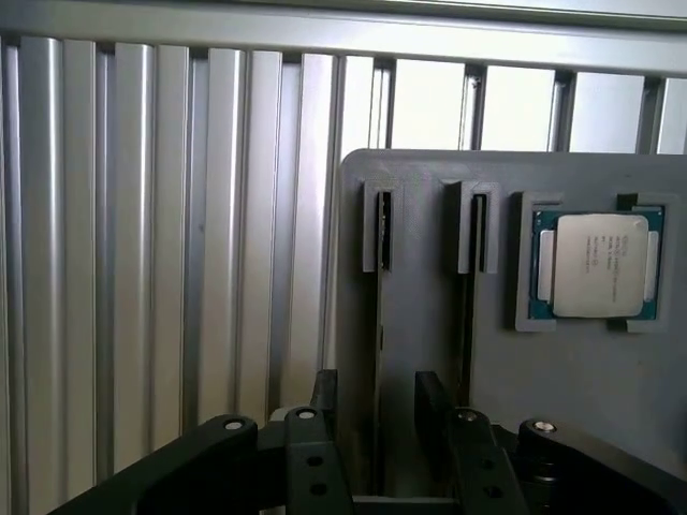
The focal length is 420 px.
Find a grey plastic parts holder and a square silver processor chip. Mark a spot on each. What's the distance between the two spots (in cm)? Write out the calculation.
Grey plastic parts holder: pixel (420, 178), depth ≈ 17.8 cm
Square silver processor chip: pixel (593, 264), depth ≈ 16.8 cm
Gap in the image plane ≈ 7.7 cm
Depth gap = 17.8 - 16.8 = 1.0 cm
Straight-line distance = sqrt(gap in the image plane^2 + depth gap^2) = sqrt(7.7^2 + 1.0^2) = 7.8 cm
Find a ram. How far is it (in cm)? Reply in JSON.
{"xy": [378, 342], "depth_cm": 18.0}
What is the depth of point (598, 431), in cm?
18.9
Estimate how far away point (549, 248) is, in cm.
16.9
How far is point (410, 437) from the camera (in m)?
0.19
